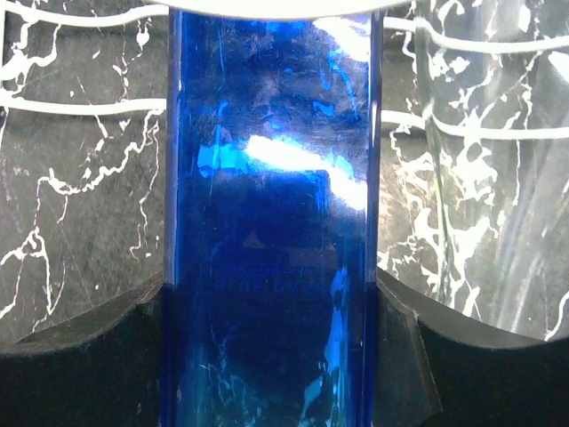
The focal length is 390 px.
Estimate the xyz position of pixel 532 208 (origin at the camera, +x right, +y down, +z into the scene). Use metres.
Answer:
(0.115, -0.002, 0.179)

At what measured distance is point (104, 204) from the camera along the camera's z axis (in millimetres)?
181

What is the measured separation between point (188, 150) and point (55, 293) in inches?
5.00

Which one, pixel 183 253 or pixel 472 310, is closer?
pixel 183 253

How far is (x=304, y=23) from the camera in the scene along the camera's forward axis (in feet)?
0.34

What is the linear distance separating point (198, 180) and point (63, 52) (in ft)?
0.43

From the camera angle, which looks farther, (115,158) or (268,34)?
(115,158)

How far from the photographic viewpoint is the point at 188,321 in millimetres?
104

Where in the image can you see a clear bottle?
[513,178]

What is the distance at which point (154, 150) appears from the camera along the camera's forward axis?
0.18 m

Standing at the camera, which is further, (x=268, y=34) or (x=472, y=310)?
(x=472, y=310)

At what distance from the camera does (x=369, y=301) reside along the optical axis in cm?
10.9

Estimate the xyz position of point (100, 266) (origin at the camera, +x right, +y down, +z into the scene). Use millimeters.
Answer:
(-88, 25, 181)

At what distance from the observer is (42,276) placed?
182 millimetres

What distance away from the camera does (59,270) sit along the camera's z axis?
0.18 meters

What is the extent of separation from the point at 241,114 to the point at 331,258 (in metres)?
0.04

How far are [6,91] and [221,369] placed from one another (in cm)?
17.3

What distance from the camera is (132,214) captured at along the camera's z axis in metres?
0.18
